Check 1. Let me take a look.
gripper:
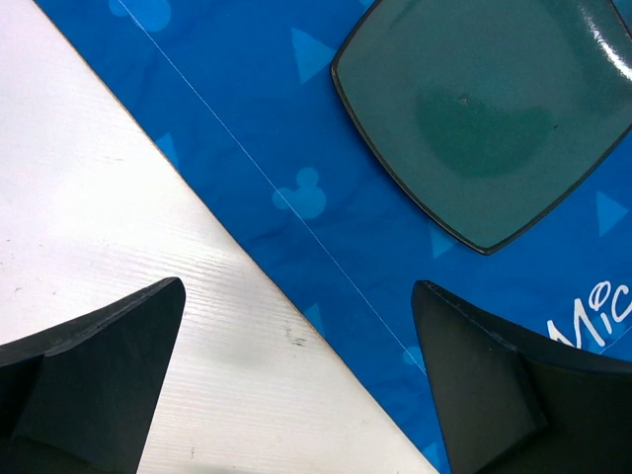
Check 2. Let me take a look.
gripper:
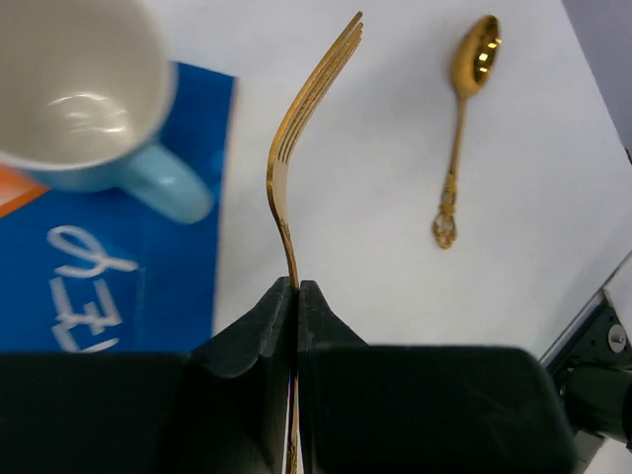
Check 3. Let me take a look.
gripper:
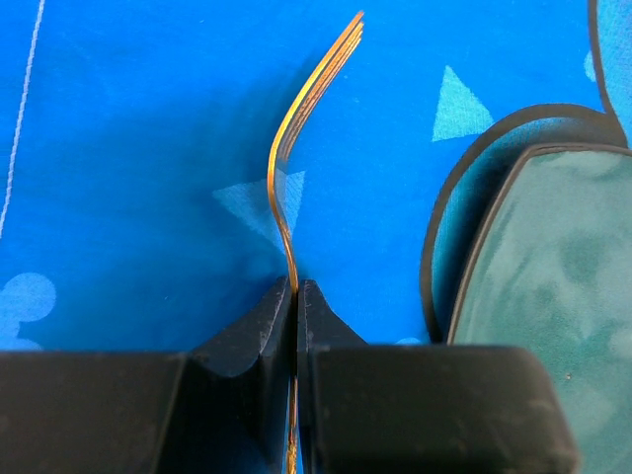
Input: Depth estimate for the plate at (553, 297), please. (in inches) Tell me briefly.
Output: Depth: 7.3 inches.
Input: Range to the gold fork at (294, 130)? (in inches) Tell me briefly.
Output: Around 5.5 inches.
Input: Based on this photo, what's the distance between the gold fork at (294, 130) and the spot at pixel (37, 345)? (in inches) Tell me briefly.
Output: About 4.4 inches.
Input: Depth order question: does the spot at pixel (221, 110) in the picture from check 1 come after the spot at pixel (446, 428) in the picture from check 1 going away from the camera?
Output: Yes.
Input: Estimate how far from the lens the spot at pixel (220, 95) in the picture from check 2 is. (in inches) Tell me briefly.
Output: It's roughly 9.8 inches from the lens.
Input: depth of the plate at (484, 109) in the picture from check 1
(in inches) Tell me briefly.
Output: Roughly 10.3 inches from the viewpoint.
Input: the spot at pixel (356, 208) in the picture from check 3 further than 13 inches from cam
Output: No.
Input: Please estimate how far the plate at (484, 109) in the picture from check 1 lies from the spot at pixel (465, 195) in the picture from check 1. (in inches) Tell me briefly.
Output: I get 2.4 inches.
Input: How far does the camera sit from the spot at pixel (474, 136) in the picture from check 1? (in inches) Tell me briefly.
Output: Somewhere near 10.3 inches.
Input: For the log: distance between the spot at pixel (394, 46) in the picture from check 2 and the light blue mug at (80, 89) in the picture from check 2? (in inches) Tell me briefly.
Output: ~9.3 inches
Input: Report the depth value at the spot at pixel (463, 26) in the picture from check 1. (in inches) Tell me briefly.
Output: The spot at pixel (463, 26) in the picture from check 1 sits about 9.8 inches away.
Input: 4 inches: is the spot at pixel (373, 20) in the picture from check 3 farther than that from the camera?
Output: Yes.
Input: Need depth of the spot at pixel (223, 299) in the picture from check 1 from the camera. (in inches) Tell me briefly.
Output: It's about 10.8 inches away.
